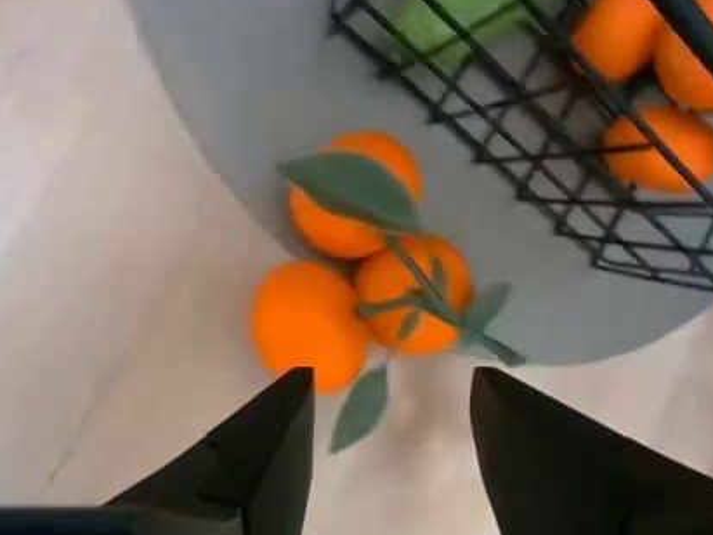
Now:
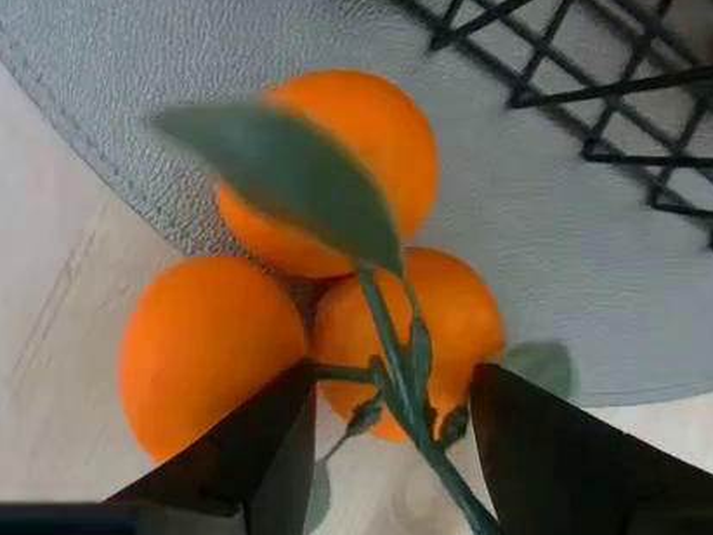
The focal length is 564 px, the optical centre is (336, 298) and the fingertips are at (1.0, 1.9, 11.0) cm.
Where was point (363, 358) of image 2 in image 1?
[398, 291]
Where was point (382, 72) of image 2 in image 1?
[397, 134]
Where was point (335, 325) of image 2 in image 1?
[372, 280]
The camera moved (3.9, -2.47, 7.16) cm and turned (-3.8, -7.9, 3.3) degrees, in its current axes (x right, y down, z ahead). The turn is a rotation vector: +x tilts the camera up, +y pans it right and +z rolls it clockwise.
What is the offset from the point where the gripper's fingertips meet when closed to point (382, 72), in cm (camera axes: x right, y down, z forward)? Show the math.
Match in image 1: (397, 134)
Lens distortion: small
With the camera's turn undone = (397, 134) rotated by (3.8, 7.9, -3.3) degrees = (468, 82)
Disparity in x = 468 - 382 = 86 px
Pixels from centre = 468 - 336 = 132 px
Depth = (focal length × move right - pixels from centre × move ahead) / disparity = (564 × 3.9 - 132 × 7.16) / 86 = (2199.6 - 945.12) / 86 = 1254.48 / 86 = 14.6 cm
Right of the camera = (x - centre x) × depth / focal length = (382 - 336) × 14.6 / 564 = 1.2 cm
Down from the camera = (y - centre y) × depth / focal length = (72 - 298) × 14.6 / 564 = -5.9 cm
From the fingertips = (right, down, depth) - fingertips = (1.2, -5.9, 14.6) - (1.0, 1.9, 11.0) = (0.2, -7.8, 3.6) cm
Between the fingers? no
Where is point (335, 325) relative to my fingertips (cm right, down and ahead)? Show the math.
Match in image 1: (372, 280)
Lens distortion: small
With the camera's turn undone = (372, 280) rotated by (3.8, 7.9, -3.3) degrees = (449, 237)
Disparity in x = 449 - 335 = 114 px
Pixels from centre = 449 - 336 = 113 px
Depth = (focal length × move right - pixels from centre × move ahead) / disparity = (564 × 3.9 - 113 × 7.16) / 114 = (2199.6 - 809.08) / 114 = 1390.52 / 114 = 12.2 cm
Right of the camera = (x - centre x) × depth / focal length = (335 - 336) × 12.2 / 564 = 0.0 cm
Down from the camera = (y - centre y) × depth / focal length = (325 - 298) × 12.2 / 564 = 0.6 cm
From the fingertips = (right, down, depth) - fingertips = (0.0, 0.6, 12.2) - (1.0, 1.9, 11.0) = (-1.0, -1.3, 1.2) cm
Between the fingers? no
